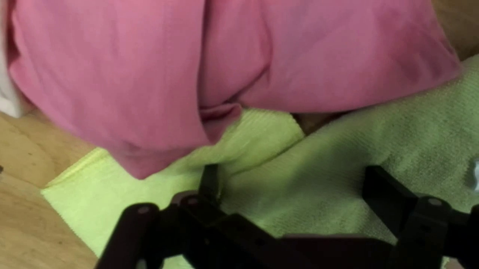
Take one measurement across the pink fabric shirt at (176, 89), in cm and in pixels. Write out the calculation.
Physical size ≈ 18.3 cm
Endpoints: (20, 89), (426, 89)
Size in pixels = 426 − 20 = 406 px
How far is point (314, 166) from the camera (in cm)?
14.9
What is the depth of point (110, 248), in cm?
8.7
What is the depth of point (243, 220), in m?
0.094
